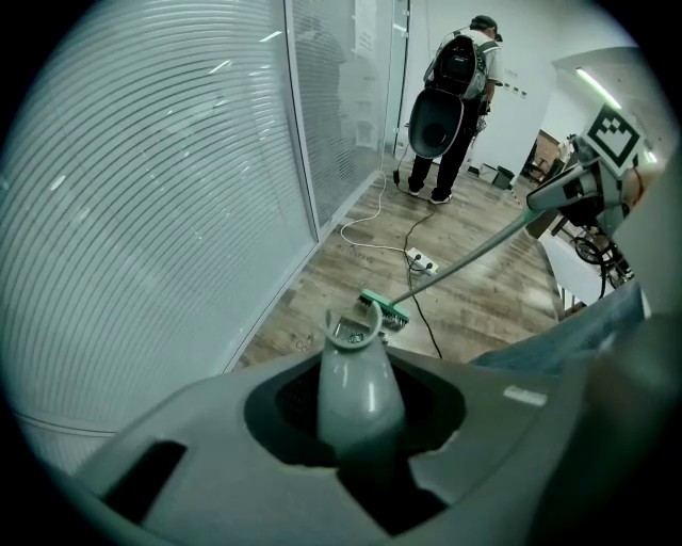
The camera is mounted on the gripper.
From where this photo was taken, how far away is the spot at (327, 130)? ~0.644m.
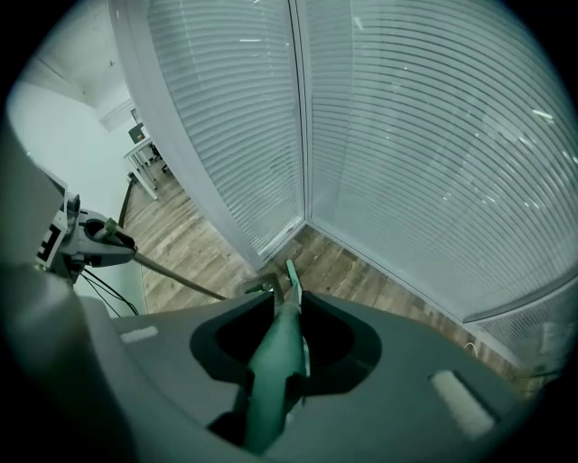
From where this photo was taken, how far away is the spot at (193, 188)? ~0.300m.
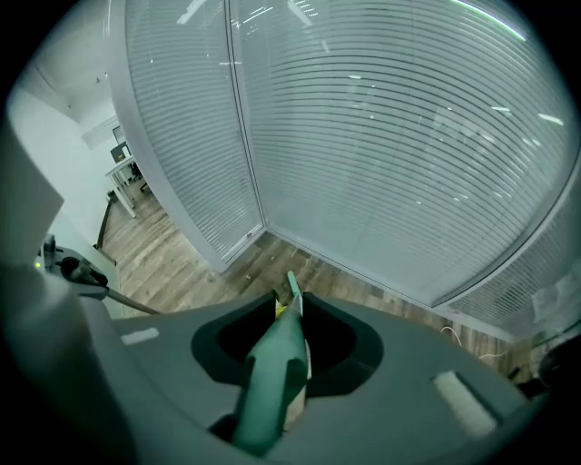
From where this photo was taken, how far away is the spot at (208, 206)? ~0.611m.
